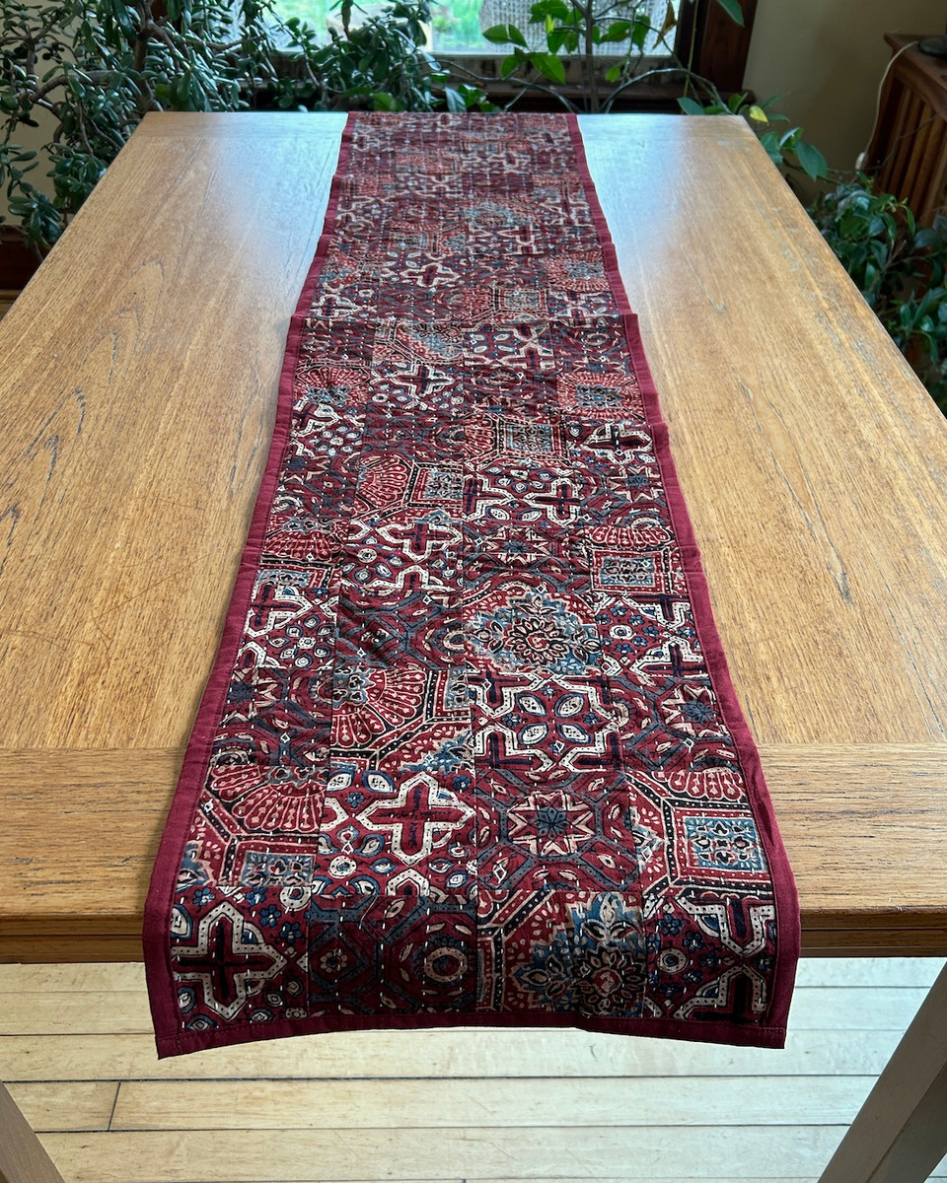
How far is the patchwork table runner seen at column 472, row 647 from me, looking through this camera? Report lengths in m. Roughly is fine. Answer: 1.5
